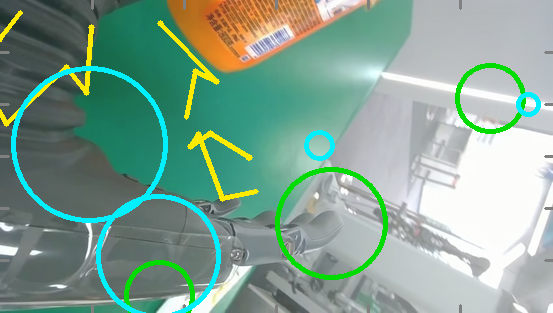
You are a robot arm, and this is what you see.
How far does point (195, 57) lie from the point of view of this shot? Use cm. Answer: About 38.1 cm from the camera.
